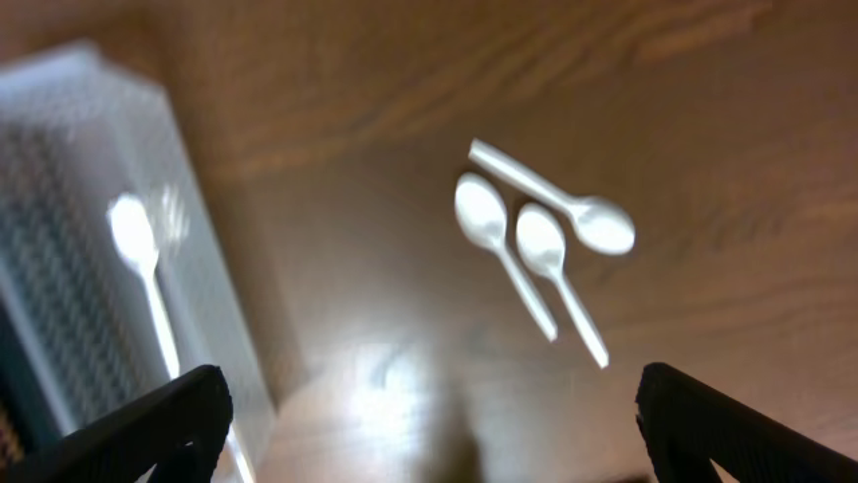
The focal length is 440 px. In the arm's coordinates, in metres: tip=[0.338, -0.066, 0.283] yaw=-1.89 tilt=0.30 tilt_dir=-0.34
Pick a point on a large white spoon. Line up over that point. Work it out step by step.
Large white spoon: pixel (603, 226)
Spot straight below the gripper: (425, 237)
Gap right in the image ≈ 0.157 m
Gap up in the image ≈ 0.012 m
Image right, in the arm's axes = (cos(yaw), sin(yaw)) = (cos(-1.89), sin(-1.89)) = (-0.314, -0.949)
Image up, in the arm's axes = (-sin(yaw), cos(yaw)) = (0.949, -0.314)
Move = gap right * image right + gap up * image up = 0.157 * (-0.314, -0.949) + 0.012 * (0.949, -0.314) = (-0.038, -0.153) m
Goal = tip + move = (0.338, -0.066) + (-0.038, -0.153) = (0.300, -0.219) m
Distance to move = sqrt((-0.038)^2 + (-0.153)^2) = 0.158 m
Lined up already (within 0.02 m)? 0.158 >= 0.02, so no
